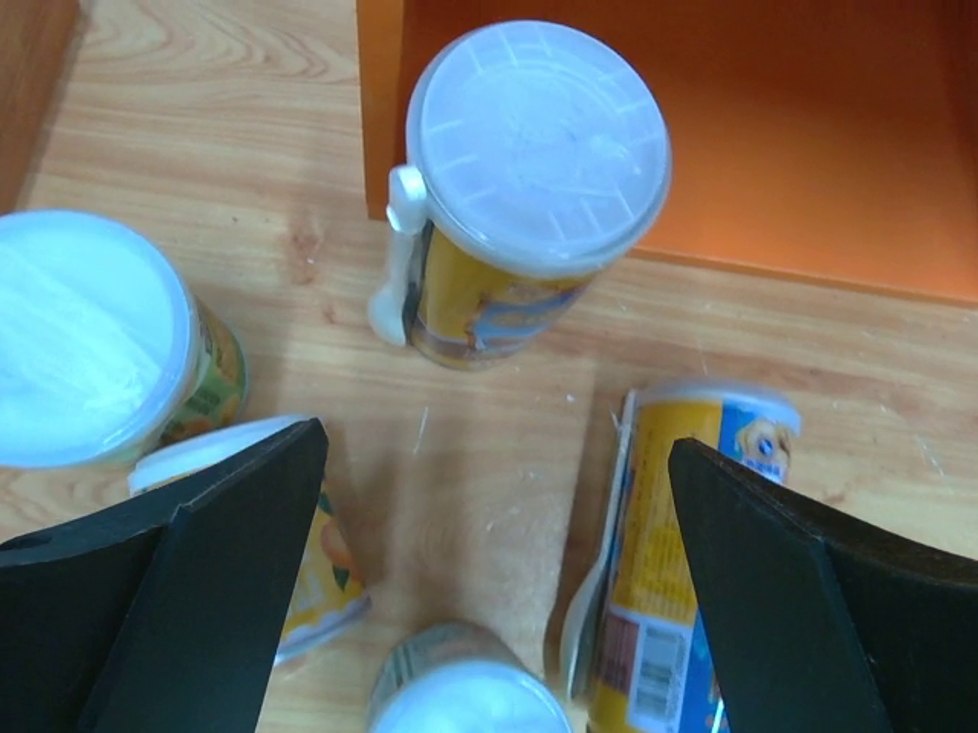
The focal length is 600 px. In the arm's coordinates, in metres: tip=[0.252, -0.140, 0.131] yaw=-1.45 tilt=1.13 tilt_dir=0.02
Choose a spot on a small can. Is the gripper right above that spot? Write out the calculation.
Small can: at (453, 678)
Where the gripper would land: (443, 478)
Error right in the image ~ -0.001 m
Error up in the image ~ -0.066 m
Image right, in the arm's axes = (cos(yaw), sin(yaw)) = (cos(-1.45), sin(-1.45)) = (0.121, -0.993)
Image up, in the arm's axes = (-sin(yaw), cos(yaw)) = (0.993, 0.121)
Move = error right * image right + error up * image up = -0.001 * (0.121, -0.993) + (-0.066) * (0.993, 0.121) = (-0.066, -0.007) m
Target = tip + move = (0.252, -0.140) + (-0.066, -0.007) = (0.186, -0.147) m
Distance to move = sqrt((-0.066)**2 + (-0.007)**2) = 0.066 m
Lined up (within 0.02 m)? 0.066 >= 0.02, so no
